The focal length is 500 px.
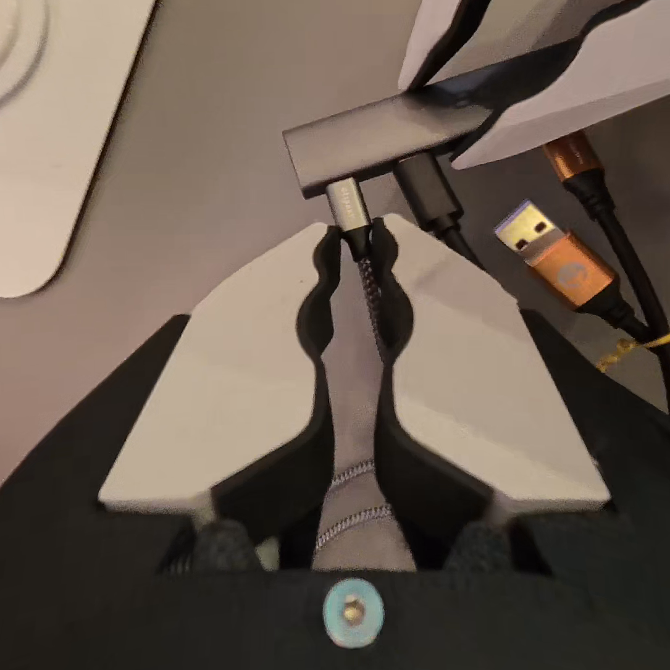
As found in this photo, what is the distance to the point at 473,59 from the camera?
0.614 feet

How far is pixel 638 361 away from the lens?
19.3 centimetres

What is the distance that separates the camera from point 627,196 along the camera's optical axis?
0.184 meters

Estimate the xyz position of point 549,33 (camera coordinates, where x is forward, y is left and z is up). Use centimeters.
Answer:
(17.9, -8.7, 12.1)

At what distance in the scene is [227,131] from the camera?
0.690 ft

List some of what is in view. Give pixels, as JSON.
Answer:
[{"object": "braided grey cable", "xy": [370, 290]}]

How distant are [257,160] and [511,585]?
0.634ft

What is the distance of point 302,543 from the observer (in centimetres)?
22.9

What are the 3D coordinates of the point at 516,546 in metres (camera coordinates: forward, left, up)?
(0.064, -0.023, -0.025)

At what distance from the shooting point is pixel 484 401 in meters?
0.077

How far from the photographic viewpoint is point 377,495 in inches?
8.73

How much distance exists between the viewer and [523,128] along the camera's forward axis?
115 millimetres
